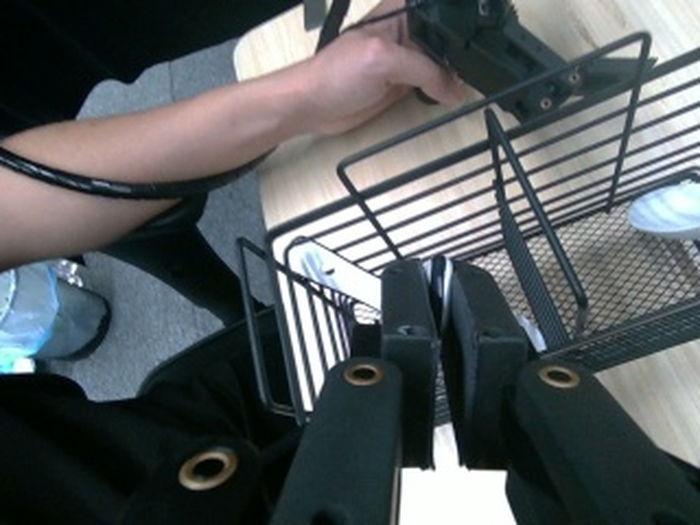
### Camera distance of point <436, 156>?
A: 15.0 centimetres
B: 32.5 centimetres
C: 70.4 centimetres
D: 152.8 centimetres
B

### How far is point <182, 95> located from point <585, 84>?
A: 193.4 centimetres
B: 137.4 centimetres
C: 97.6 centimetres
B

### Determine whether point <585, 84> is located at a distance greater than 10 centimetres from the camera.
A: Yes
B: No
A

### Where along the depth axis is point <182, 95>, counting from the camera?
A: 68.2 centimetres
B: 140.8 centimetres
C: 98.0 centimetres
B

### At what distance from the camera does point <677, 250> appear?
A: 7.9 centimetres
B: 25.0 centimetres
C: 14.1 centimetres
B

